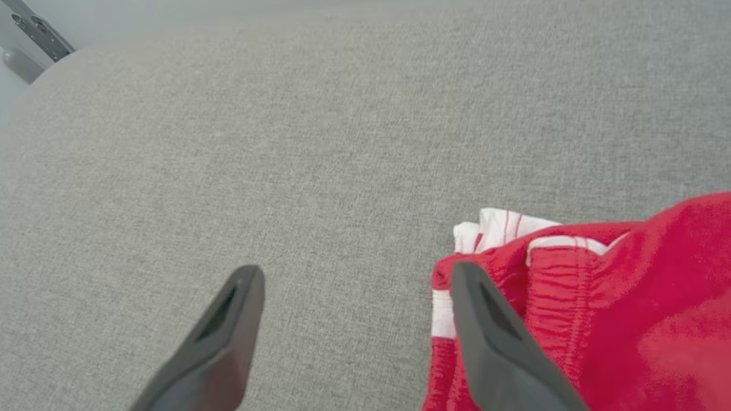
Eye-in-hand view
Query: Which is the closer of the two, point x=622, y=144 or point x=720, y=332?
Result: Point x=720, y=332 is closer.
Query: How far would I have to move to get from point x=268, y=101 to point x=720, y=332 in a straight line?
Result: Looks like 0.274 m.
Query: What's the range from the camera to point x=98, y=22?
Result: I'd say 0.916 m.
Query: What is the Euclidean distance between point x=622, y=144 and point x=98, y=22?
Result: Around 1.003 m, point to point.
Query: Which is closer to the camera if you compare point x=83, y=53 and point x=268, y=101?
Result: Closer: point x=268, y=101
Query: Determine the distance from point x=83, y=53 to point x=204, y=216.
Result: roughly 0.344 m
